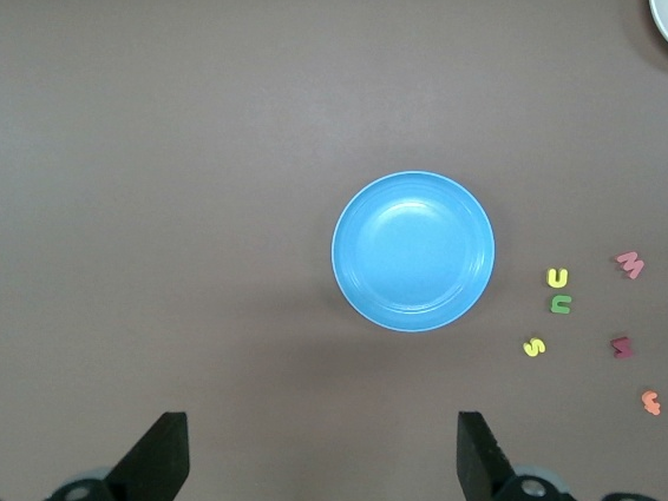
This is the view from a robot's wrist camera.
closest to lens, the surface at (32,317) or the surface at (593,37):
the surface at (593,37)
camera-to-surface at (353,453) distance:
61.6 cm
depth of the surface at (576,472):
60.0 cm
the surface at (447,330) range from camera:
58.6 cm
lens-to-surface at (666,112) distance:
53.2 cm
